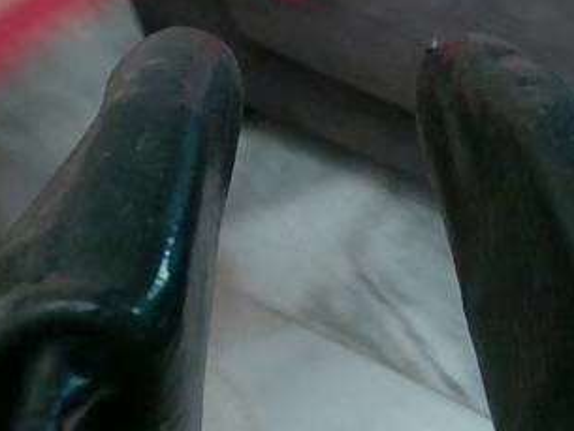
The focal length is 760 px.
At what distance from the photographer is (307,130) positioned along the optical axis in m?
0.794

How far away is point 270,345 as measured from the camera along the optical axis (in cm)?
100.9

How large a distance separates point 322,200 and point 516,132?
3.696ft

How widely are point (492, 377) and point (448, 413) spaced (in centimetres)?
89.9

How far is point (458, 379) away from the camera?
3.189 feet

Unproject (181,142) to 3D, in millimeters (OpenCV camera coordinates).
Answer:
(-9, -7, 67)

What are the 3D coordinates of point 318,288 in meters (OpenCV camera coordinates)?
(0.046, 0.101, 1.085)

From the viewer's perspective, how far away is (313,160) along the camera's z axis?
1.254m

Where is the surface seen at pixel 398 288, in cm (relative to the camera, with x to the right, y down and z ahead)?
(15.8, 10.2, 108.9)

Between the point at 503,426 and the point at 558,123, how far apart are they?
3.0 centimetres

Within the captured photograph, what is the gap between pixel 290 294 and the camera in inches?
42.34

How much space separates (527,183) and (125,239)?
0.113 feet

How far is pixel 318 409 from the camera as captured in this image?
0.939m

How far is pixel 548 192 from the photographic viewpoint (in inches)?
2.47

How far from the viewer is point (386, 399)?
0.950m

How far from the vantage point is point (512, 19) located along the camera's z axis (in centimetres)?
52.2

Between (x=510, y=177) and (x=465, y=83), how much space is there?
16 millimetres
